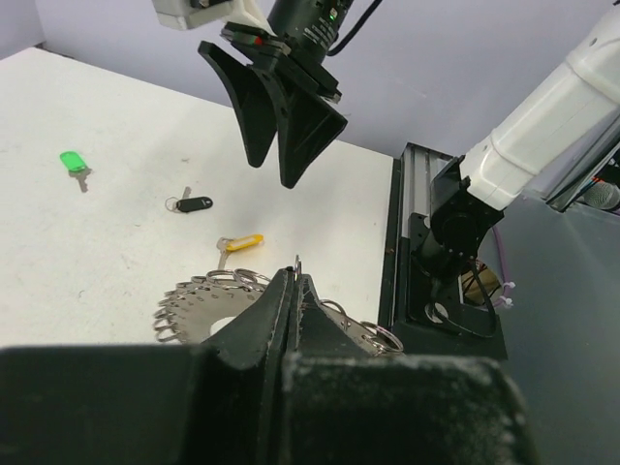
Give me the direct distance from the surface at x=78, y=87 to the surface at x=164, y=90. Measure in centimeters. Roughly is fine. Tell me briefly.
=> Between the surface at x=78, y=87 and the surface at x=164, y=90, the distance is 14 cm.
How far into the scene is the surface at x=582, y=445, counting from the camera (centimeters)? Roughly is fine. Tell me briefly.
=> The surface at x=582, y=445 is at a depth of 40 cm.
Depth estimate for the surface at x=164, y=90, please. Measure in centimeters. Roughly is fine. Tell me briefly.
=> From the lens, the surface at x=164, y=90 is about 69 cm away.
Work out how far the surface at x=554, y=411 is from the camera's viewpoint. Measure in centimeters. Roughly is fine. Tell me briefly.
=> Looking through the camera, the surface at x=554, y=411 is about 42 cm away.
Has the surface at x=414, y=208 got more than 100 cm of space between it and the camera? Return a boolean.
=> false
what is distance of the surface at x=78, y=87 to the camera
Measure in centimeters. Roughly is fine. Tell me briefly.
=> From where the picture was taken, the surface at x=78, y=87 is about 64 cm away.
